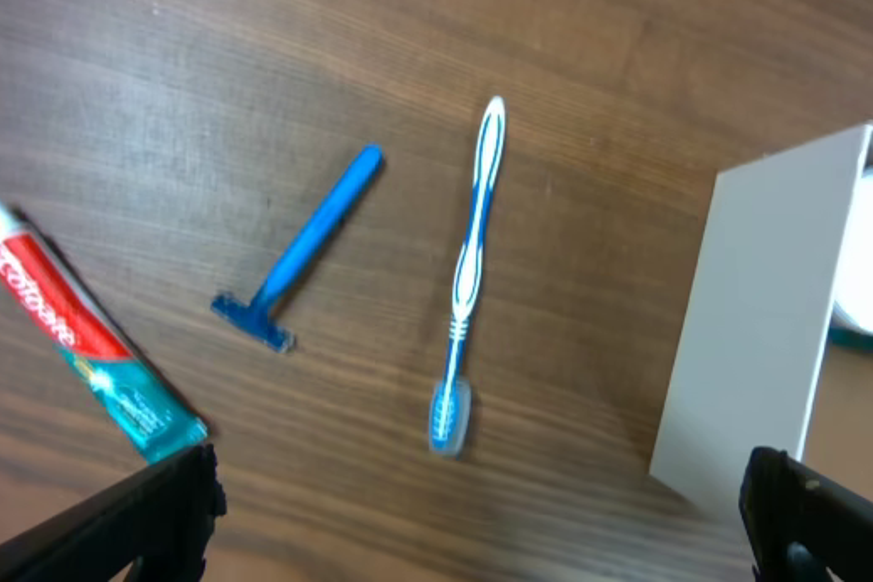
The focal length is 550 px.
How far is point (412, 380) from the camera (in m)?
0.290
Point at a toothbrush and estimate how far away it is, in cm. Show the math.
Pixel: (451, 404)
Endpoints: (443, 454), (498, 96)
Span in pixels = sqrt((498 - 443)^2 + (454 - 96)^2) = 362 px
Actual span: about 19.0 cm
Depth = focal length * actual span / span in pixels = 550 * 19.0 / 362 = 28.9 cm
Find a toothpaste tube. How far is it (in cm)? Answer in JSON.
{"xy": [158, 424], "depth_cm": 25.6}
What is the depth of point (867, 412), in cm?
34.2
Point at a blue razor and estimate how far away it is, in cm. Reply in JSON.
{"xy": [249, 315], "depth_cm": 26.2}
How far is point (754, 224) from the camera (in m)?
0.280
